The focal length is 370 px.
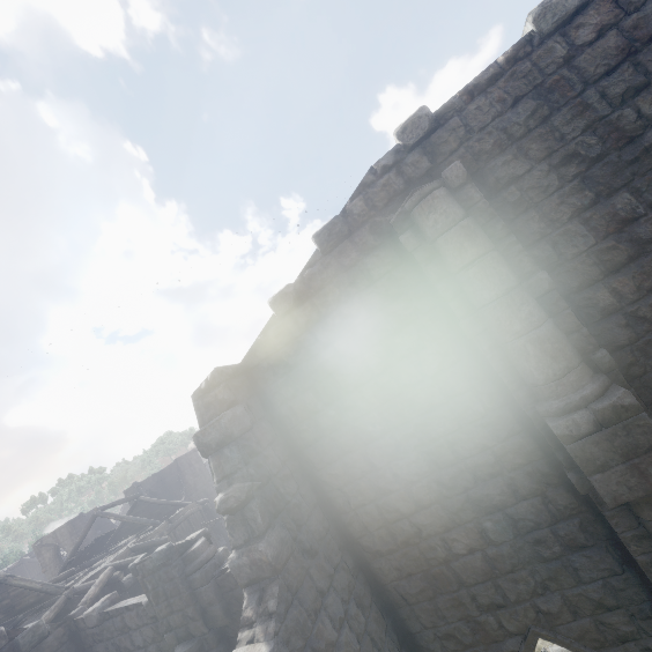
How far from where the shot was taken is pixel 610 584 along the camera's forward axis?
570 centimetres

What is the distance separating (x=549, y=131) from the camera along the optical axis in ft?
18.4

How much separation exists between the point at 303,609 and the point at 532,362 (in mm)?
4788

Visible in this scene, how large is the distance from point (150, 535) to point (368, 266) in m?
25.8

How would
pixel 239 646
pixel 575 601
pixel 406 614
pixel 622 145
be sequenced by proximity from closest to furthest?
pixel 239 646, pixel 622 145, pixel 575 601, pixel 406 614

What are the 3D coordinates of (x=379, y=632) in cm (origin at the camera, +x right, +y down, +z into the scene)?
(91, 525, 630)

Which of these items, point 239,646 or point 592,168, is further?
point 592,168

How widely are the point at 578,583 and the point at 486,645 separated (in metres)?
1.94

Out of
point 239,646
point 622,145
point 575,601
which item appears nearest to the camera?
point 239,646

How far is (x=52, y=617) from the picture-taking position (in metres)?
15.7

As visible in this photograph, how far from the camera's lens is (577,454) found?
502 cm

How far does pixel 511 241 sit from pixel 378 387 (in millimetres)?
3142

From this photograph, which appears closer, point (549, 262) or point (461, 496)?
point (549, 262)

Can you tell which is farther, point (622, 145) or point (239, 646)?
point (622, 145)

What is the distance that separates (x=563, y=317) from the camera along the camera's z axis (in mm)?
5436

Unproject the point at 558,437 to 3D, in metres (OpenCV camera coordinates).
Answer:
(3.10, 1.50, 5.09)

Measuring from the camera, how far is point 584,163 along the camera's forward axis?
18.1ft

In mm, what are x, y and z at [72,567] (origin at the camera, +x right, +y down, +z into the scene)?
(-18737, 17773, 26090)

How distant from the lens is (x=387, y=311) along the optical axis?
257 inches

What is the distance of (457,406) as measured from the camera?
20.5 ft

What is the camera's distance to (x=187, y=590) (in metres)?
8.08

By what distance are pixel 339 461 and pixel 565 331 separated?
4324 millimetres

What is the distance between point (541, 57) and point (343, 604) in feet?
29.2
